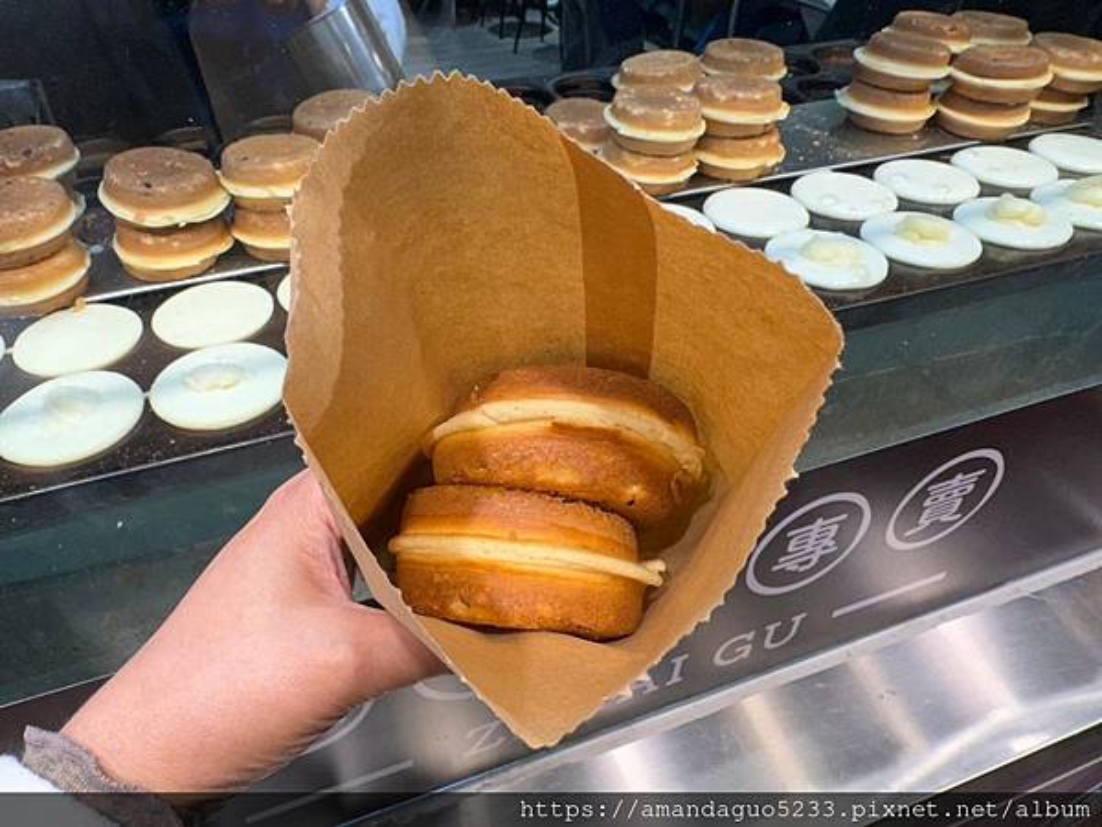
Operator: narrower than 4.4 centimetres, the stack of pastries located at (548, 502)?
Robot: No
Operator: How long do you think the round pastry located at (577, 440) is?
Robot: Around 7.4 centimetres, longest side.
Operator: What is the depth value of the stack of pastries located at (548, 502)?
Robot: Roughly 32.2 centimetres.
